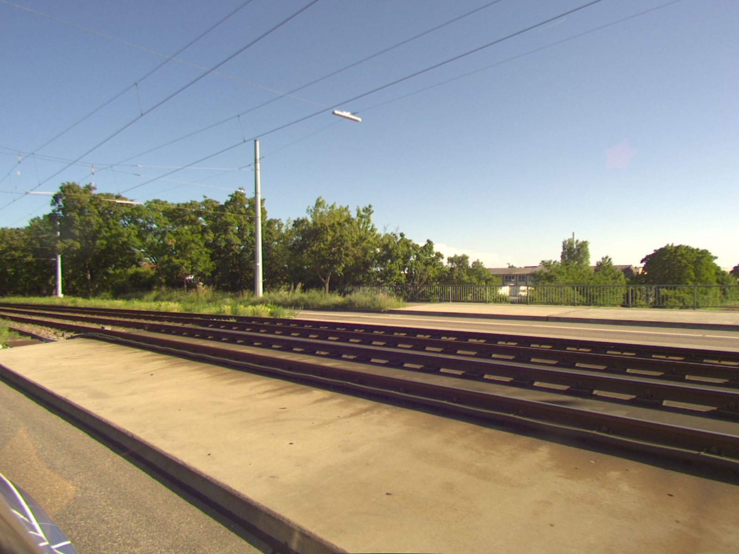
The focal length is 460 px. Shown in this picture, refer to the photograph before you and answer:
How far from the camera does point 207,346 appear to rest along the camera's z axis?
993cm

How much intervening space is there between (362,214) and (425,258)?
625cm

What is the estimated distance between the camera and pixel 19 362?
9007 millimetres

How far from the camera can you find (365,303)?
2396 cm

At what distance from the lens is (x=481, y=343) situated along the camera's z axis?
9469 mm

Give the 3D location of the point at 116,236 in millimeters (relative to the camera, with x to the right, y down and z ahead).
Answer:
(-27079, -4211, 50569)

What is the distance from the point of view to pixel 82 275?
54.5 m

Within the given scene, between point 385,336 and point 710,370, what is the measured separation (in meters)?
6.75

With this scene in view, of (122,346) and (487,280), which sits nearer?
(122,346)

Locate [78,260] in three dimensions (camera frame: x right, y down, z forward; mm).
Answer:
(-33148, -1813, 54101)

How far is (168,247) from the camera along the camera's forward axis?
45.5m

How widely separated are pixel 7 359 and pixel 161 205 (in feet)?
162

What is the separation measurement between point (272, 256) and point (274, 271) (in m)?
1.48

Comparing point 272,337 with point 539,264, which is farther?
point 539,264

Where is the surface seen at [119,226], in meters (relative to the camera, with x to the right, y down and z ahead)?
(-27.60, -5.40, 52.23)

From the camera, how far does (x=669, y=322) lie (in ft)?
45.8

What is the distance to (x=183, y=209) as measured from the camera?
150ft

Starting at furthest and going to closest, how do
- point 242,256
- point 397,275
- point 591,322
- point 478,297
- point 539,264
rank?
1. point 539,264
2. point 242,256
3. point 397,275
4. point 478,297
5. point 591,322

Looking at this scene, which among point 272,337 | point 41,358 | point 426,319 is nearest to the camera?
point 41,358

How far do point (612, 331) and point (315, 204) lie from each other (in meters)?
30.6

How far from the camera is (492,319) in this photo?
1816 centimetres

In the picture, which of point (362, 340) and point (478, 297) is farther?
point (478, 297)

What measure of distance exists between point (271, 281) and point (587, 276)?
4789 cm
